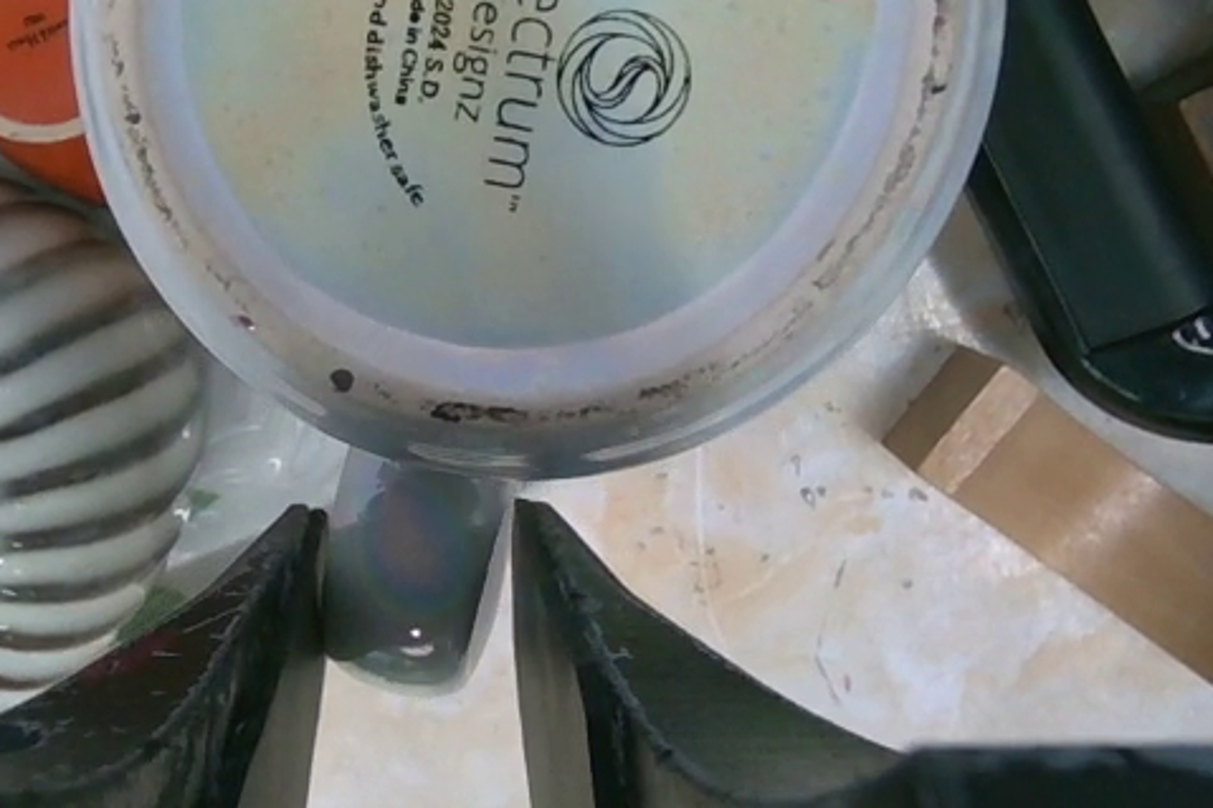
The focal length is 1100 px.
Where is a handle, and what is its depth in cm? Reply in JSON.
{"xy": [414, 555], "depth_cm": 12.6}
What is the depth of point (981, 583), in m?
0.22
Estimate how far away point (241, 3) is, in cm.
9.8
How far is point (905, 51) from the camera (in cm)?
9.2
